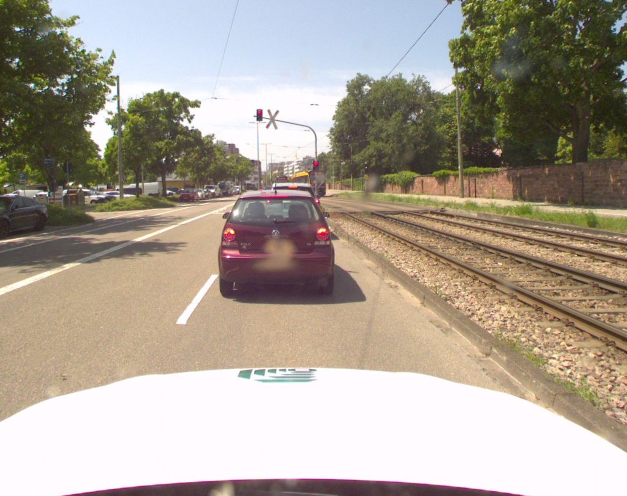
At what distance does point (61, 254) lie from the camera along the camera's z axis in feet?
35.8

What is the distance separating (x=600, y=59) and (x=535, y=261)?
17484 mm

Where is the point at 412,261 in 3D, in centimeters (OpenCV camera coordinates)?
(189, 23, 994)

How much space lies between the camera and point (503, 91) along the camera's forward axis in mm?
22822

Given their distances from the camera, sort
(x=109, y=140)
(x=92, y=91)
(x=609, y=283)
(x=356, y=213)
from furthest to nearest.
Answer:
1. (x=109, y=140)
2. (x=356, y=213)
3. (x=92, y=91)
4. (x=609, y=283)

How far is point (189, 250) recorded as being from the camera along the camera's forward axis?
1140cm

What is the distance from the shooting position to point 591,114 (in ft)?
80.6

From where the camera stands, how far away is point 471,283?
7967 millimetres

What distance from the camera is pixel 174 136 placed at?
2010 inches

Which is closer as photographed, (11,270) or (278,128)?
(11,270)

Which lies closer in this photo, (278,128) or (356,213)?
(356,213)

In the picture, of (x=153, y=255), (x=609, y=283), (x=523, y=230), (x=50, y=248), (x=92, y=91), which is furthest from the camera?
(x=92, y=91)

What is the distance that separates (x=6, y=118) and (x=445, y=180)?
3489 cm

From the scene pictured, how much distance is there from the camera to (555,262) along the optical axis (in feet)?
31.6

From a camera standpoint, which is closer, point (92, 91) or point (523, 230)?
point (523, 230)

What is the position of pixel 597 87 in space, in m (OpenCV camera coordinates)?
(12.38, -7.07, 21.82)

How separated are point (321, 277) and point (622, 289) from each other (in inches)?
161

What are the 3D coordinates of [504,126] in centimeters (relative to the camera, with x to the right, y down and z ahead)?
(1099, -709, 2870)

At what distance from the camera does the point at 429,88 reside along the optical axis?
70842 mm

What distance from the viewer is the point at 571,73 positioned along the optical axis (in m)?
22.4

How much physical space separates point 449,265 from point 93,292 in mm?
6253

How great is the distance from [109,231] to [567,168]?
72.7 ft

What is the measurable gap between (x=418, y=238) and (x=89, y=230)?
12.8 metres
